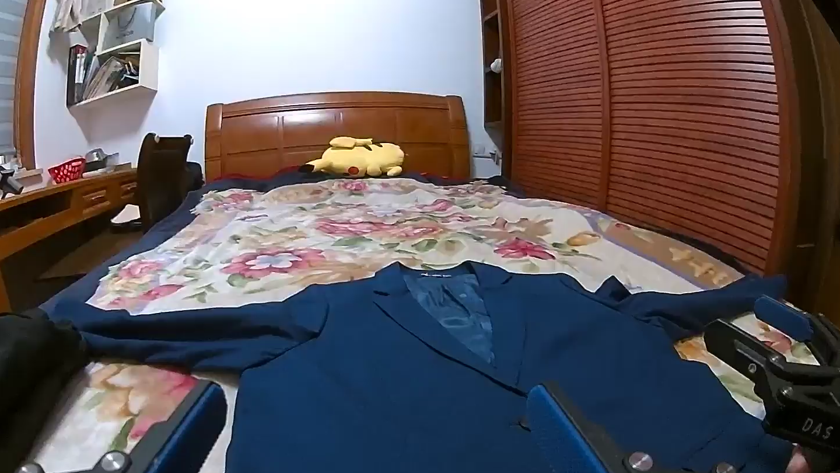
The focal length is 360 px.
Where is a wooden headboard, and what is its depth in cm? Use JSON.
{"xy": [335, 126], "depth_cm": 180.8}
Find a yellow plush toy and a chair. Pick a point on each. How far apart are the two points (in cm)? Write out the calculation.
Yellow plush toy: at (359, 158), depth: about 165.4 cm
Chair: at (160, 178), depth: about 117.1 cm
Gap in the image plane: about 77.7 cm
Depth gap = 165.4 - 117.1 = 48.3 cm
Straight-line distance = sqrt(gap in the image plane^2 + depth gap^2) = sqrt(77.7^2 + 48.3^2) = 91.5 cm
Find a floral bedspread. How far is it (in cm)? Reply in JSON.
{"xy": [289, 243], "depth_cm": 84.1}
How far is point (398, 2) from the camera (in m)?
1.68
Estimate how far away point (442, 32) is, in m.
1.79
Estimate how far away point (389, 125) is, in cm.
185.4
